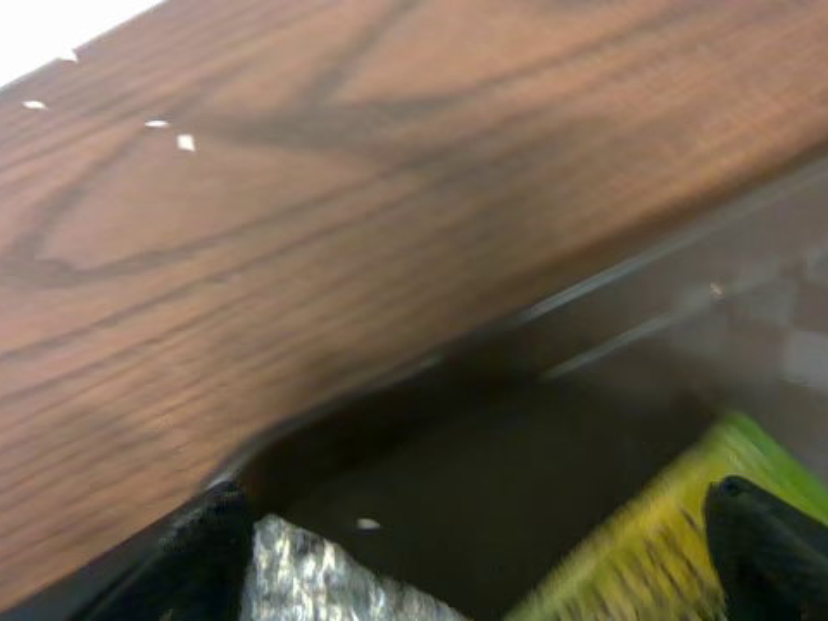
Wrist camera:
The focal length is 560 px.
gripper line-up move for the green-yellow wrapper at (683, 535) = Right: 41 millimeters; down: 16 millimeters
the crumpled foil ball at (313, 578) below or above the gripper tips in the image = Below
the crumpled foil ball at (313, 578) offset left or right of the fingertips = Left: 37 millimeters
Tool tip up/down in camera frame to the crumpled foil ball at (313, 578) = Down
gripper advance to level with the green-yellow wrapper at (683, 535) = 9 millimeters
